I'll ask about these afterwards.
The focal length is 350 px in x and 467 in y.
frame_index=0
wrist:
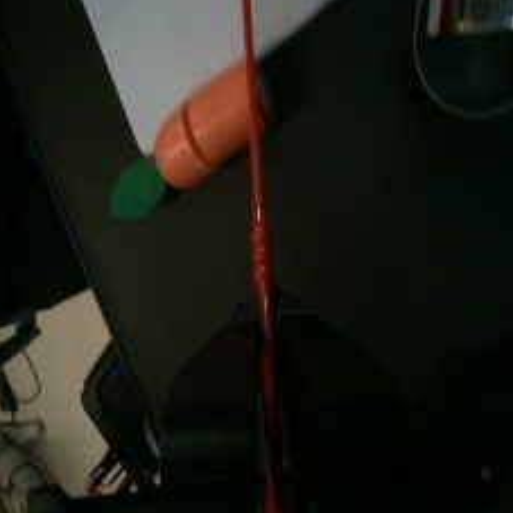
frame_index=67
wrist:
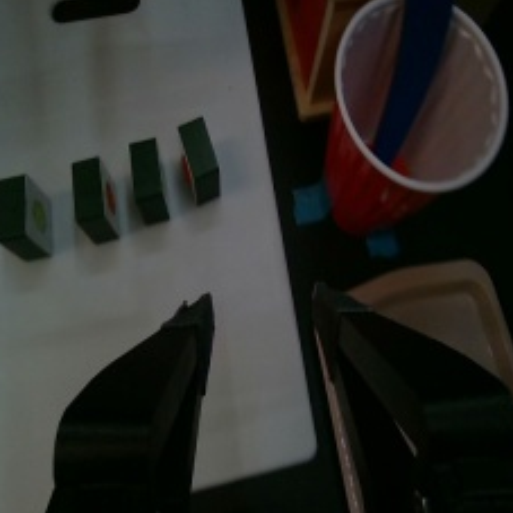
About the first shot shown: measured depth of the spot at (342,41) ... 19.4 cm
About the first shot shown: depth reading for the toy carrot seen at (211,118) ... 19.8 cm
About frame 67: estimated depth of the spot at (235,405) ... 25.8 cm
